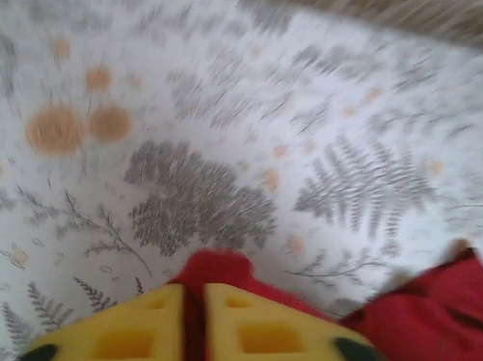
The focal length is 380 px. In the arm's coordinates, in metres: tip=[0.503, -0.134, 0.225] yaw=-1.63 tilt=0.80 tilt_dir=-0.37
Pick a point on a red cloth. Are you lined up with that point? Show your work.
Red cloth: at (432, 326)
Going straight down, the gripper lands at: (116, 286)
Offset right in the image ≈ 0.262 m
Offset up in the image ≈ -0.038 m
Image right, in the arm's axes = (cos(yaw), sin(yaw)) = (cos(-1.63), sin(-1.63)) = (-0.059, -0.998)
Image up, in the arm's axes = (-sin(yaw), cos(yaw)) = (0.998, -0.059)
Move = offset right · image right + offset up · image up = 0.262 · (-0.059, -0.998) + (-0.038) · (0.998, -0.059) = (-0.053, -0.259) m
New position = tip + move = (0.503, -0.134) + (-0.053, -0.259) = (0.450, -0.393) m
Length of the move = √((-0.053)² + (-0.259)²) = 0.264 m
Lined up (within 0.02 m)? 0.264 ≥ 0.02, so no
